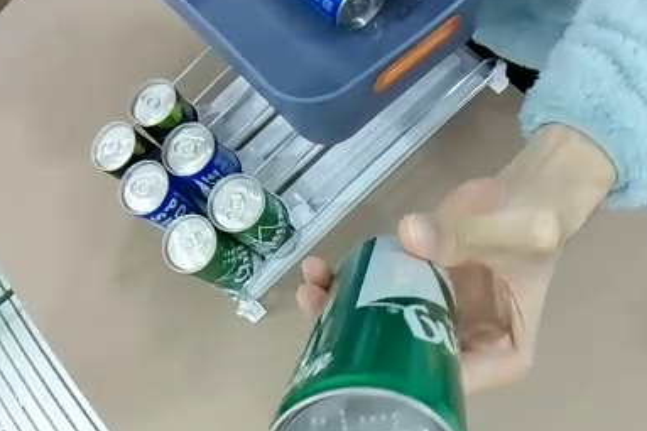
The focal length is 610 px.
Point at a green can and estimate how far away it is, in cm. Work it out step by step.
Pixel: (244, 210)
Edges: (233, 235), (268, 192)
Span in pixels = √((268 − 233)² + (235 − 192)²) = 55 px
True span ≈ 4.8 cm
Depth = focal length × true span ÷ span in pixels = 610 × 4.8 ÷ 55 = 53.2 cm
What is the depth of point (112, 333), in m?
0.659
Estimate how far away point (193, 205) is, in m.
0.575
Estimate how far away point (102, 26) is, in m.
0.726
